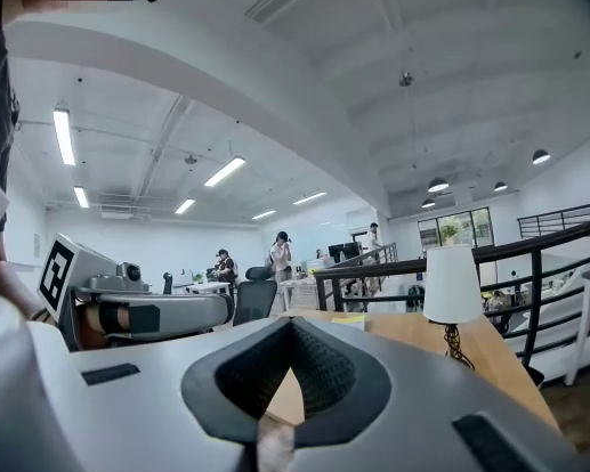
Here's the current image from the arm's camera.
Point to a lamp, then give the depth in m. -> (452, 292), 0.30 m
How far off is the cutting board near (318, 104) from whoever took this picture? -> I don't see a cutting board.
